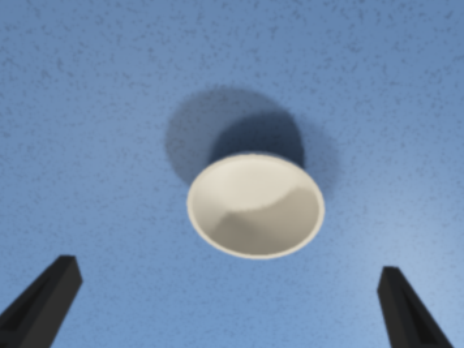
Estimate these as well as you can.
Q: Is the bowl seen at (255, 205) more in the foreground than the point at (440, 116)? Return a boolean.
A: False
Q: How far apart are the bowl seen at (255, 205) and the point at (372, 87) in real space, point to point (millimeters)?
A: Estimated: 104 millimeters.
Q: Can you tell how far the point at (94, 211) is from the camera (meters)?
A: I'd estimate 0.286 meters.
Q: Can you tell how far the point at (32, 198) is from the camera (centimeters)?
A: 28.5 centimeters.
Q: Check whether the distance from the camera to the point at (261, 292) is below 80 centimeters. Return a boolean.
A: True
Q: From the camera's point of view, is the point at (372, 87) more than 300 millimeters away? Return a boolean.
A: False
